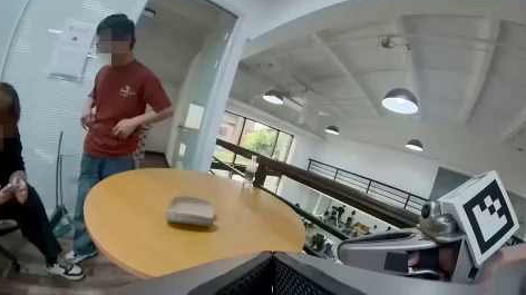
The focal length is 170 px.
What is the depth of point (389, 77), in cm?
312.1
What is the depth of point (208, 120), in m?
1.569
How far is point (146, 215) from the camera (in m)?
0.473
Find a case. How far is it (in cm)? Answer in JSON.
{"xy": [190, 212], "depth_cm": 51.9}
